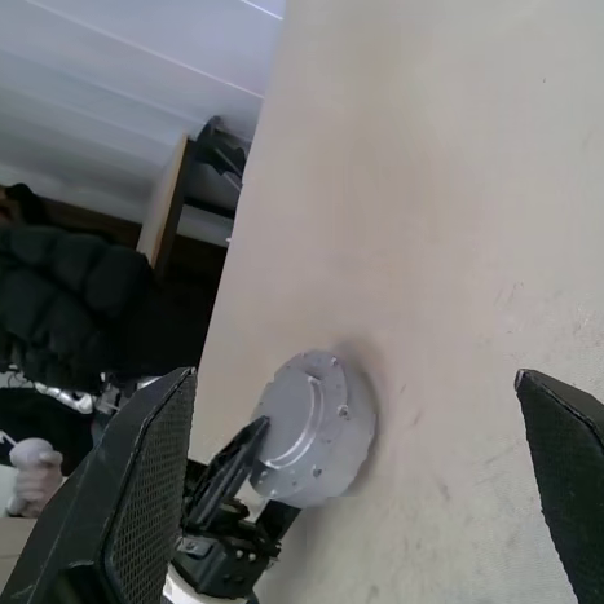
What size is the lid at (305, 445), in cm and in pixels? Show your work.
Physical span: about 8.5 cm
Endpoints: (284, 504), (339, 357)
Span in pixels = sqrt((339 - 284)^2 + (504 - 357)^2) = 157 px
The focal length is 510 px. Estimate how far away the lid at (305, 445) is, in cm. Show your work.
Depth = focal length * physical span / span in pixels = 510 * 8.5 / 157 = 27.6 cm
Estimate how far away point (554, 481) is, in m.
0.088
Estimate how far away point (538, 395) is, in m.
0.096
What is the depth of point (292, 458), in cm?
26.9
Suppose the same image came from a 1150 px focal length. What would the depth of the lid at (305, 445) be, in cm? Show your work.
Depth = focal length * physical span / span in pixels = 1150 * 8.5 / 157 = 62.3 cm
